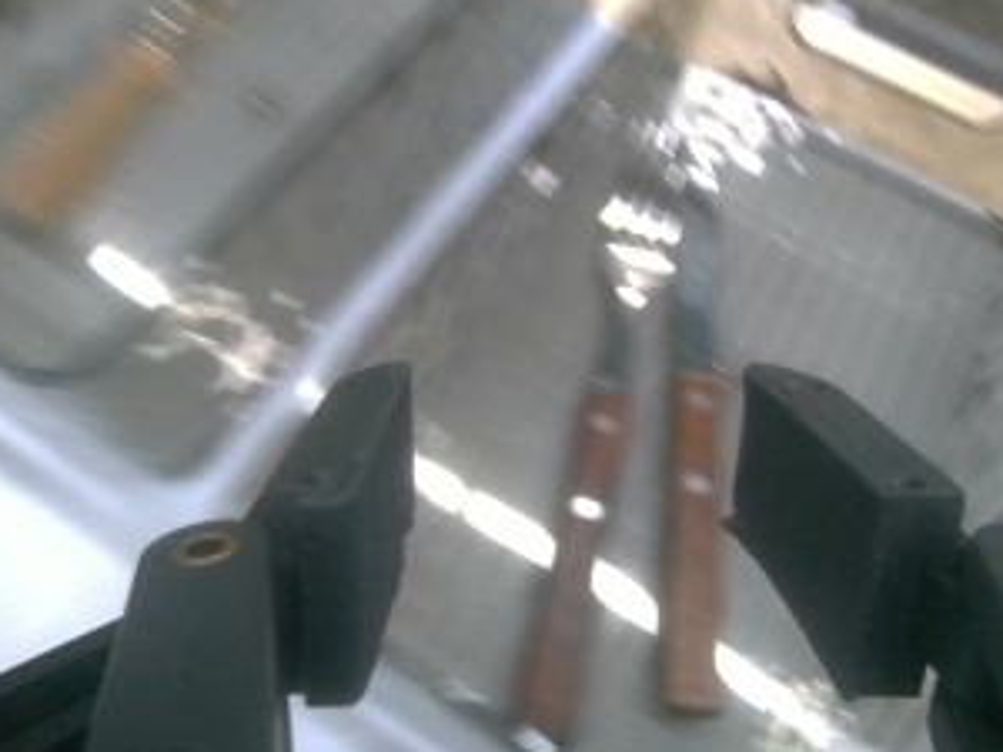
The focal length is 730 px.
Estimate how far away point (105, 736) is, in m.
0.048
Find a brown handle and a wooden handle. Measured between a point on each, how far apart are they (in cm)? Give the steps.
Brown handle: pixel (690, 599), depth ≈ 20.8 cm
Wooden handle: pixel (55, 162), depth ≈ 25.0 cm
Gap across the image ≈ 25.1 cm
Depth gap = 25.0 − 20.8 = 4.2 cm
Total distance = √(gap across the image² + depth gap²) = √(25.1² + 4.2²) = 25.4 cm
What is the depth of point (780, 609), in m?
0.211
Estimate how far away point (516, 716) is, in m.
0.193
